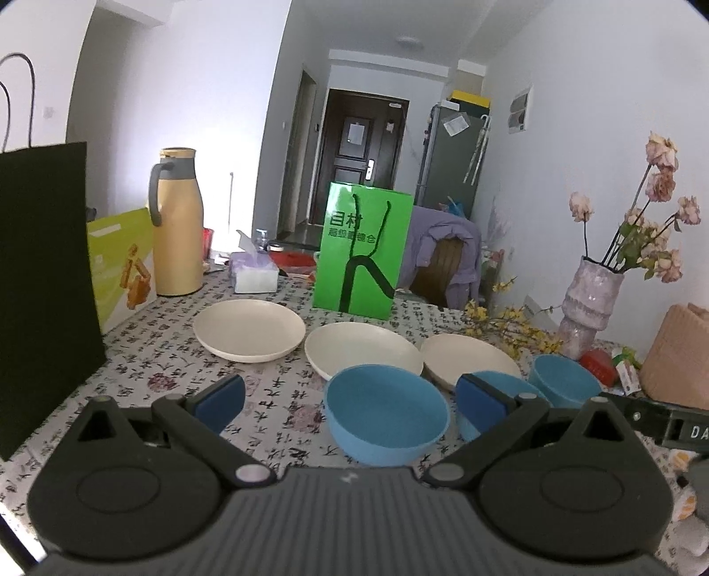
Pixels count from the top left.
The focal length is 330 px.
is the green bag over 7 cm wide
yes
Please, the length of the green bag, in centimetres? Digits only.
28.4
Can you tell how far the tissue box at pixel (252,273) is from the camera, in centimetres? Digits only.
74.8
